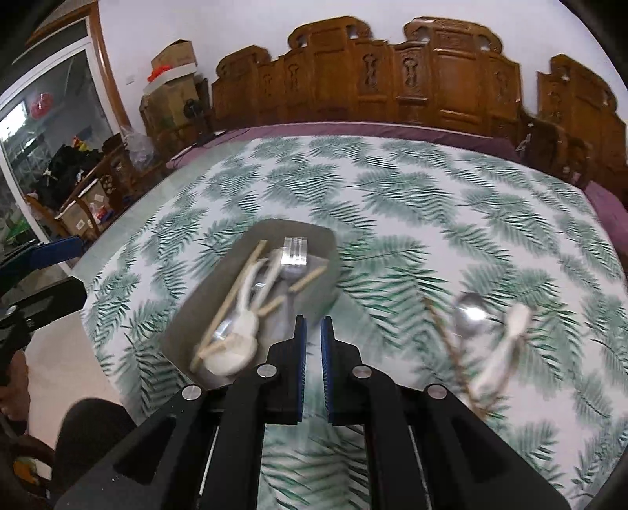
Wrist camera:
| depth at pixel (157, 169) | 146.8 centimetres |
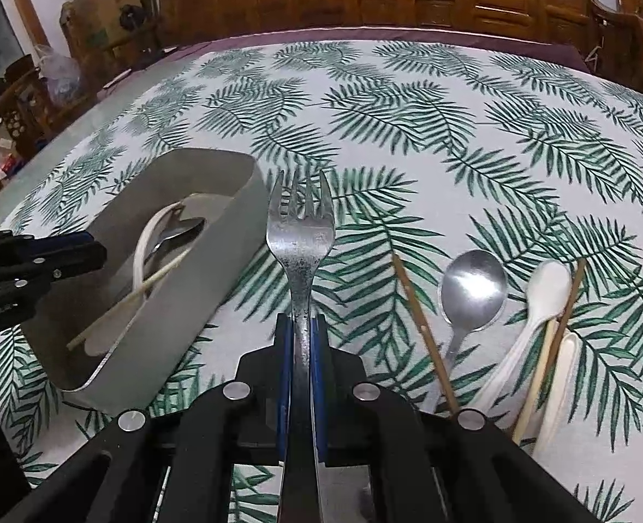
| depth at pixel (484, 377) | 16.4 centimetres |
